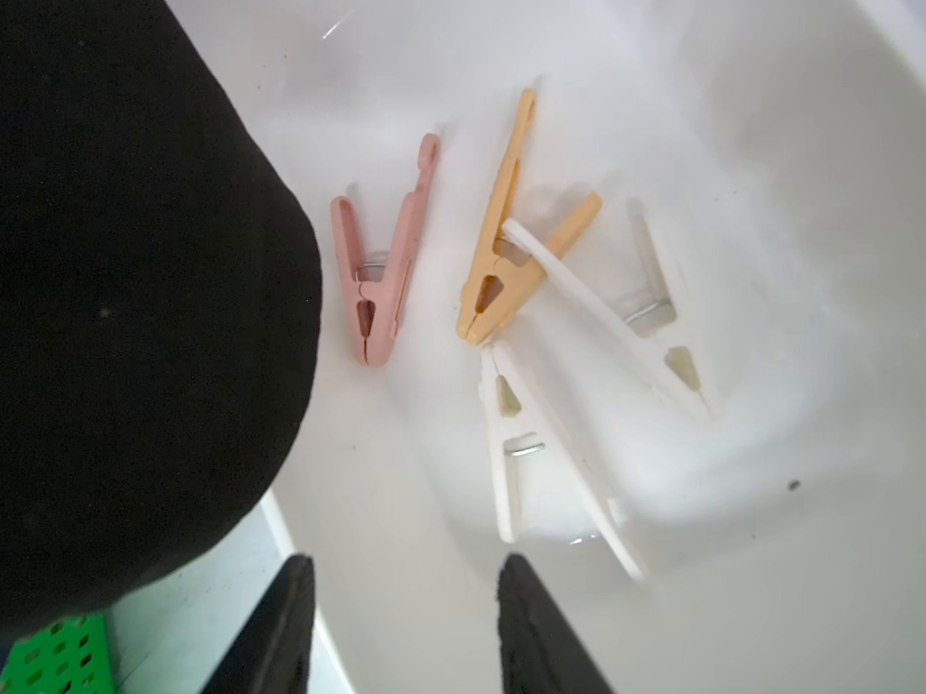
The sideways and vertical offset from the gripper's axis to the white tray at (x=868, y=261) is 0.114 m right and 0.041 m up.
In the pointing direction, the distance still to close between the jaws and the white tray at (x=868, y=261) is 0.053 m.
